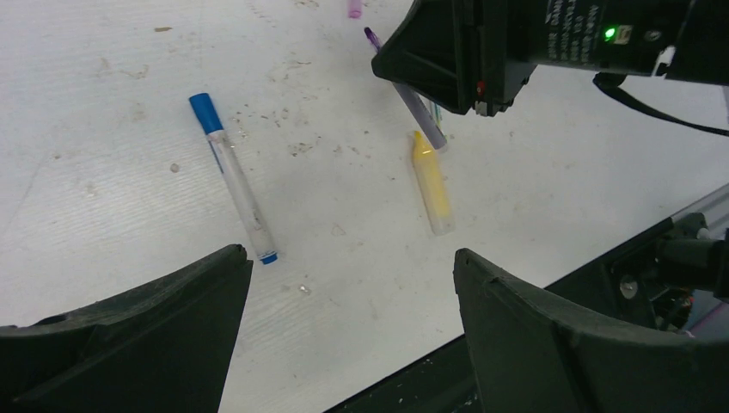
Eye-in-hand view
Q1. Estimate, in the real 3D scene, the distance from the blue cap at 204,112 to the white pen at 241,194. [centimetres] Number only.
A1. 7

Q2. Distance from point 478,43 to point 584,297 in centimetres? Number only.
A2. 39

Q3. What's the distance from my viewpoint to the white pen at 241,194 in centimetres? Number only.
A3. 30

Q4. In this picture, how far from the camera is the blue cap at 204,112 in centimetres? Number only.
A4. 29

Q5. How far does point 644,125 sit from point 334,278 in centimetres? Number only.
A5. 46

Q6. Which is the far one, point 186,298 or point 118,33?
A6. point 118,33

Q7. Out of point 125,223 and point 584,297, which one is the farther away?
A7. point 584,297

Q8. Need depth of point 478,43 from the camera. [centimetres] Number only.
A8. 17

